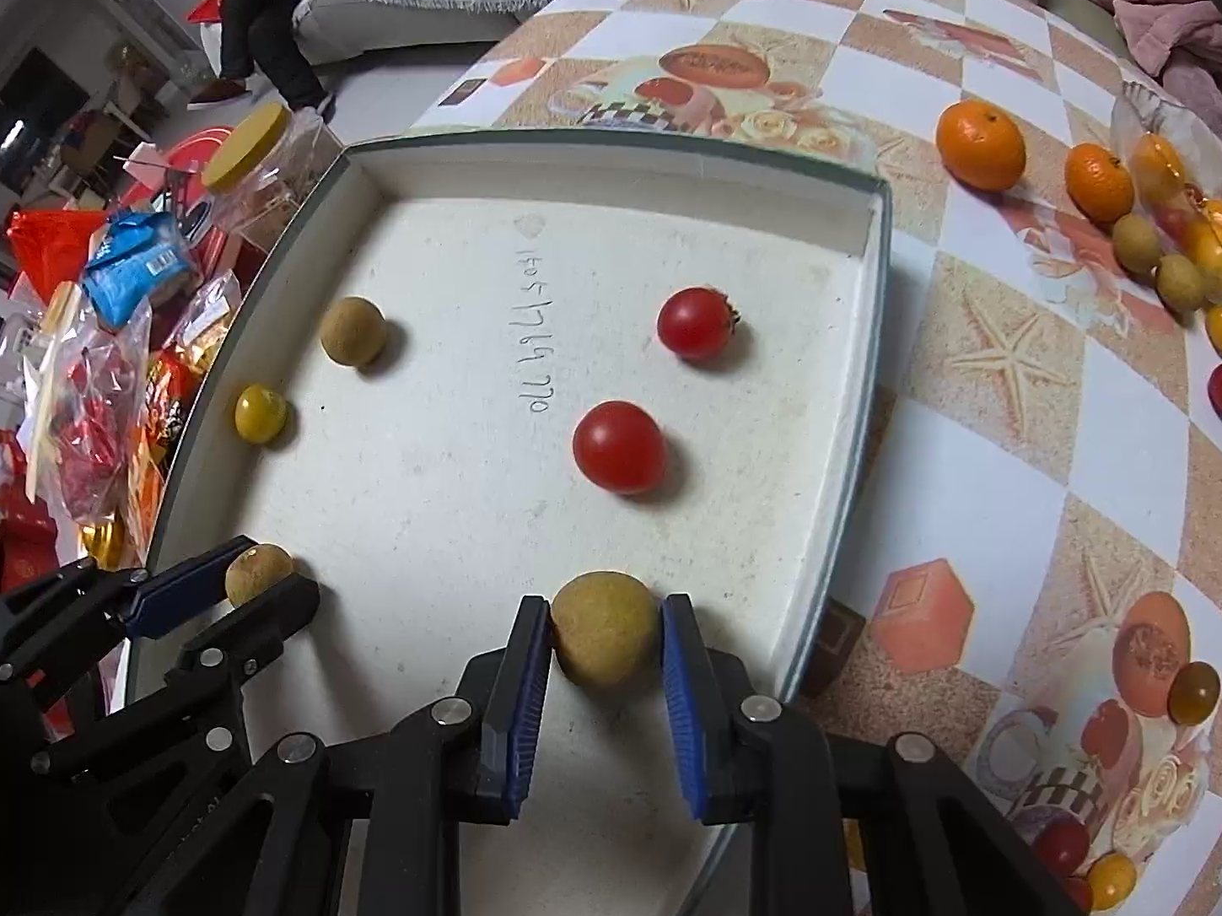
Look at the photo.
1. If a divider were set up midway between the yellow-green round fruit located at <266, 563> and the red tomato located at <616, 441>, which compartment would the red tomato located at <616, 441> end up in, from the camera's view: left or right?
Right.
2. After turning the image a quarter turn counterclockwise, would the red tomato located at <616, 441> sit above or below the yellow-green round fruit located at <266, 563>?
Above.
